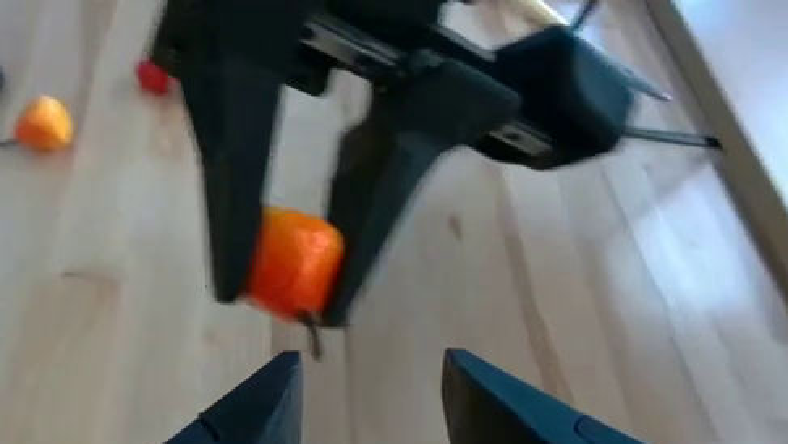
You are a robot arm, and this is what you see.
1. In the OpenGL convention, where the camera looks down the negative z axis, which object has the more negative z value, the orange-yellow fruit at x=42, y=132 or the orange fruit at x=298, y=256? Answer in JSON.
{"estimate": "the orange-yellow fruit"}
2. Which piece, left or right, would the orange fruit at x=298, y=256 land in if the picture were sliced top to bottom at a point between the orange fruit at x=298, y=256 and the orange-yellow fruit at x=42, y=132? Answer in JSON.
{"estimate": "right"}
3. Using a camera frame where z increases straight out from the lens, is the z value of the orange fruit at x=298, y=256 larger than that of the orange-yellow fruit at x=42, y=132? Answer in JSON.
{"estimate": "no"}
